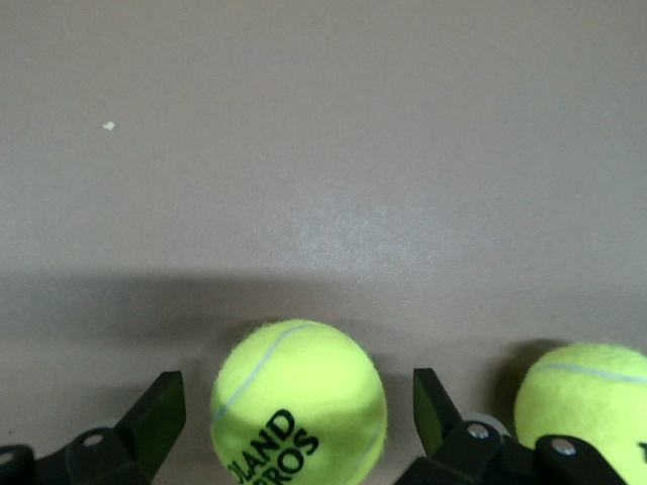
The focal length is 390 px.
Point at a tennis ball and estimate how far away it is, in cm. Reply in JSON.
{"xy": [298, 400], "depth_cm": 12.6}
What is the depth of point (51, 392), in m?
0.171
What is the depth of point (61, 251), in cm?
17.8
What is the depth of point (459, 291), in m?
0.192
